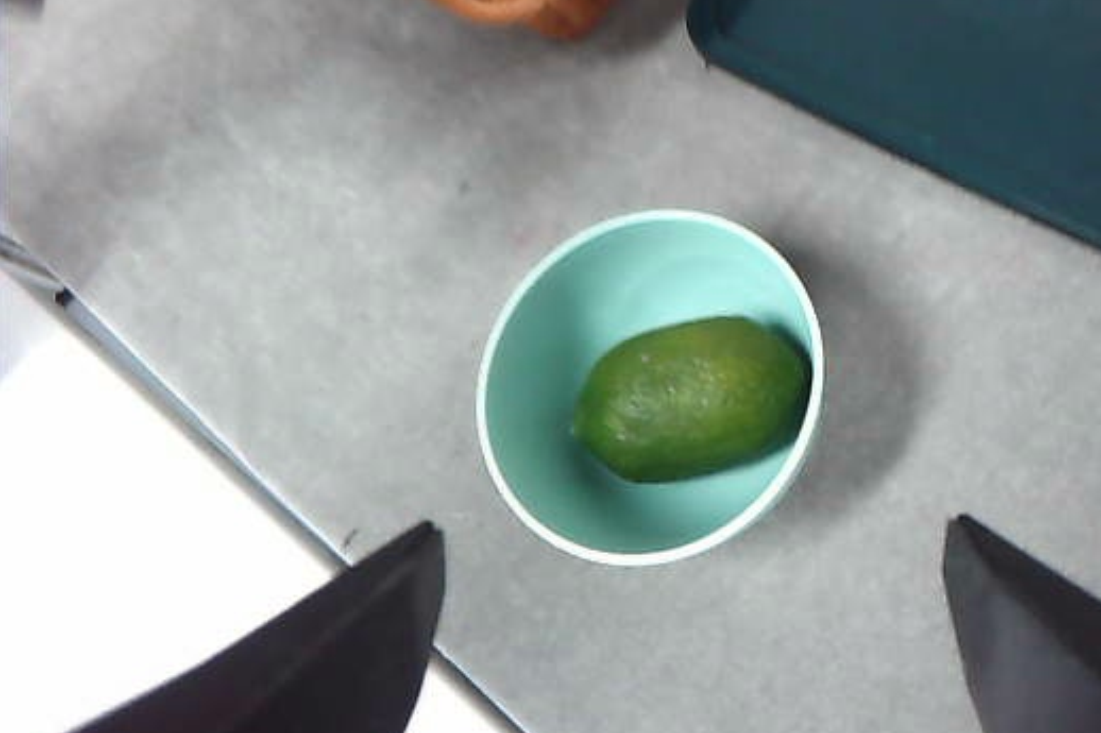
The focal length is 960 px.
The real-world length of the avocado near 691,398 comes to approximately eight centimetres.
The physical width of the avocado near 691,398 comes out to five centimetres.
From the viewpoint of this photo, the avocado near 691,398 is thirty-one centimetres away.
A string stretched from the dark flat tray near 1061,26 to the avocado near 691,398 would measure twenty centimetres.
